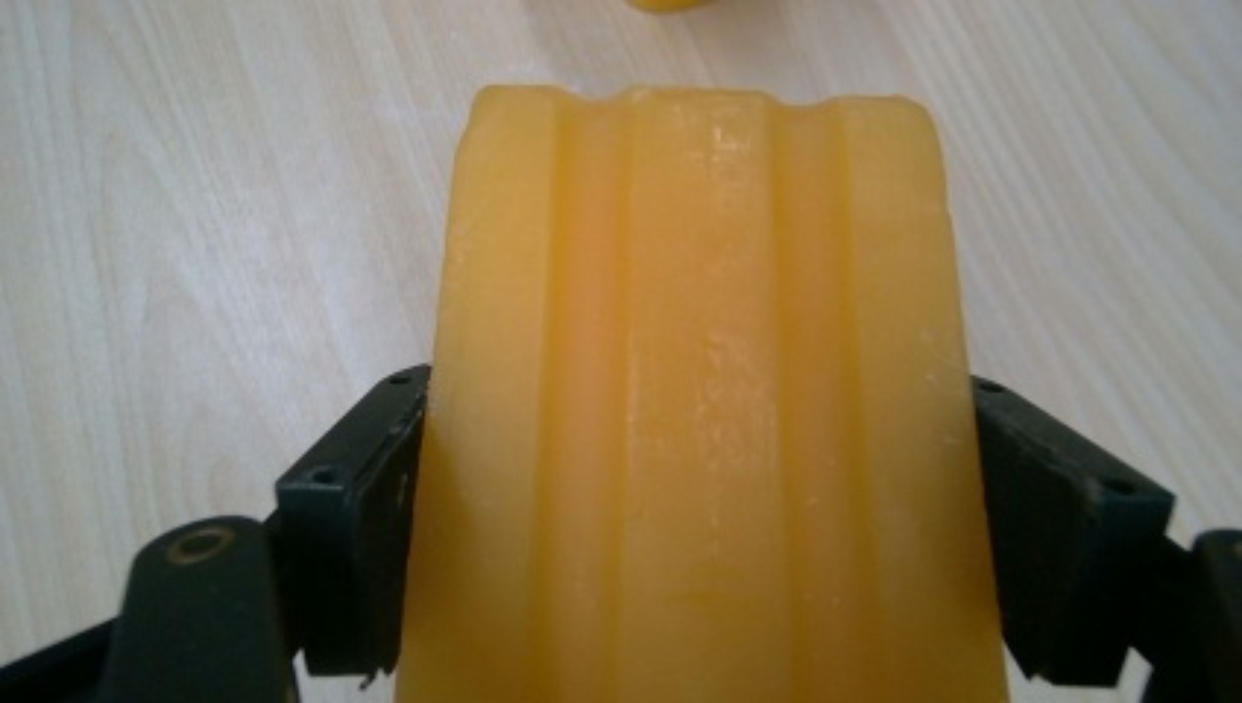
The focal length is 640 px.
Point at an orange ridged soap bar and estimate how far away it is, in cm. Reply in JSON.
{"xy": [701, 528], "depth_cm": 7.4}
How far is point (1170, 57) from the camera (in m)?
0.200
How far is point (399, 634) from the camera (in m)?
0.074
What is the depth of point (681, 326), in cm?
8.0
